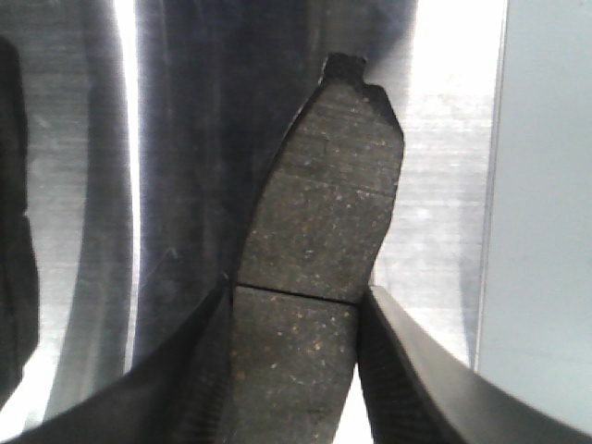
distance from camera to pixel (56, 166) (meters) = 0.131
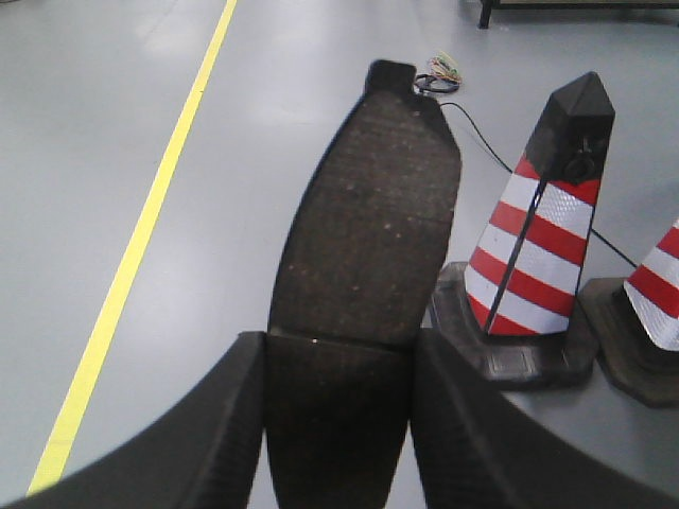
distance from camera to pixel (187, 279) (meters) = 1.454
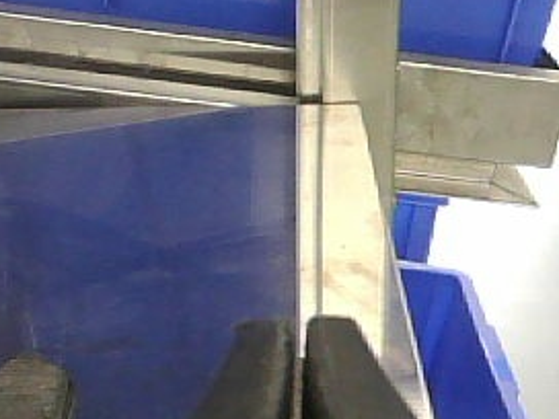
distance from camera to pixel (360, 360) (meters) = 0.114
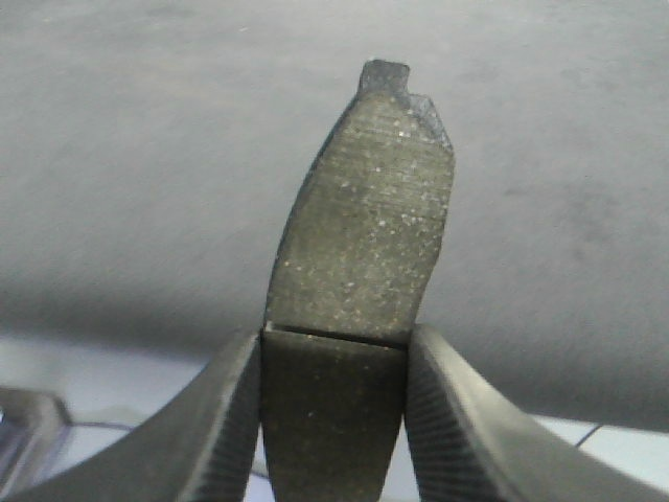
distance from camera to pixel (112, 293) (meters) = 0.374
